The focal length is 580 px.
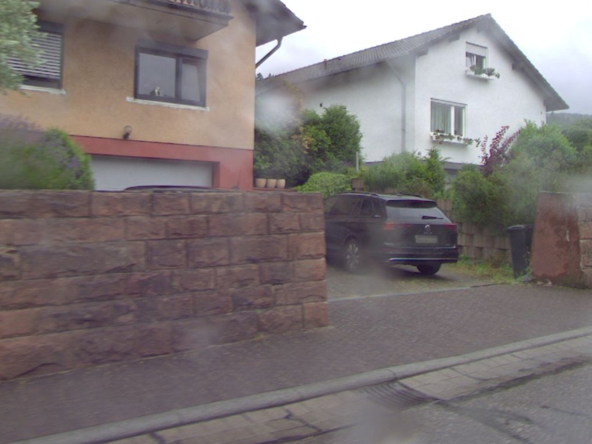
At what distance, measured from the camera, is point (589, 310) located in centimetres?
782

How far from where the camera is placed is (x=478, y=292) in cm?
843

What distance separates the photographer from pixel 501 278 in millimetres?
9785

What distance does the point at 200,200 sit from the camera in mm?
5626

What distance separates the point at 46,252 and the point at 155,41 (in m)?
9.78

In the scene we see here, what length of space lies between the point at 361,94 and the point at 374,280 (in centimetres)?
1519

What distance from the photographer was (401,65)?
855 inches

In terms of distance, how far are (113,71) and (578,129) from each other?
20.4 metres

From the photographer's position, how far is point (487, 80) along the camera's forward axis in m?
24.3

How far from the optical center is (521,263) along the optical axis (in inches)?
406

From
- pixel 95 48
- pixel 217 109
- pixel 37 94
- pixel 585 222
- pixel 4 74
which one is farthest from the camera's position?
pixel 217 109

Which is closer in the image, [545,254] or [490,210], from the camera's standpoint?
[545,254]

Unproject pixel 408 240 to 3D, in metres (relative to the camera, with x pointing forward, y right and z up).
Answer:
(10.14, 1.85, -0.29)

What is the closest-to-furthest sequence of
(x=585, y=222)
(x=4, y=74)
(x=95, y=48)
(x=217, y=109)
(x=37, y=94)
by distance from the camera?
(x=4, y=74) → (x=585, y=222) → (x=37, y=94) → (x=95, y=48) → (x=217, y=109)

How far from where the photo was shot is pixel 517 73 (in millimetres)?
25735

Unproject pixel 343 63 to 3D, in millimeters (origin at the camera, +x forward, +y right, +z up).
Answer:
(22573, 1800, 5939)

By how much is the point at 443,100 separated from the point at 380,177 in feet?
31.4

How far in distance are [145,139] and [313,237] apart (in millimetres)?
8194

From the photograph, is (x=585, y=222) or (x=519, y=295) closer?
(x=519, y=295)

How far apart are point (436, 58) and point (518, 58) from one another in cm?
487

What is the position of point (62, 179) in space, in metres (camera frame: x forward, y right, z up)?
(5.94, -2.51, 0.43)

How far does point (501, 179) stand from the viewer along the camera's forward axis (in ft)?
40.3

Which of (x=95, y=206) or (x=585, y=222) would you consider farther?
(x=585, y=222)
